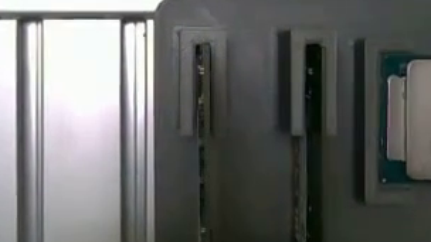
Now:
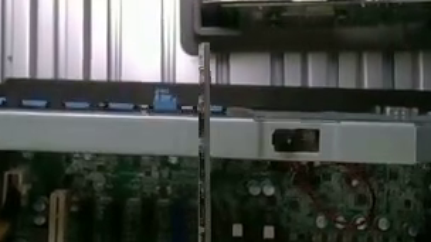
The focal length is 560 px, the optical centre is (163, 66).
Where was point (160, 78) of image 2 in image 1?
out of view
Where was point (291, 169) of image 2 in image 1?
out of view
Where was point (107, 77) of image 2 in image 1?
out of view
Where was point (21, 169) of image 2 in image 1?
out of view
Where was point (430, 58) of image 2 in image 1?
out of view
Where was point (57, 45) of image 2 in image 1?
out of view
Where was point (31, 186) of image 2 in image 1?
out of view
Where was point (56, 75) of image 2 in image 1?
out of view
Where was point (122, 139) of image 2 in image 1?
out of view
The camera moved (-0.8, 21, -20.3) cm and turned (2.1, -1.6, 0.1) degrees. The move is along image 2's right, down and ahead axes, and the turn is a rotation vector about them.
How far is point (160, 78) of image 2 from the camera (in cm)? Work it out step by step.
Match in image 1: out of view, so can't triangulate
Estimated depth ~ 40.6 cm
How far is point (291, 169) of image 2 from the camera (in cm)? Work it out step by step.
Match in image 1: out of view, so can't triangulate
Estimated depth ~ 38.1 cm
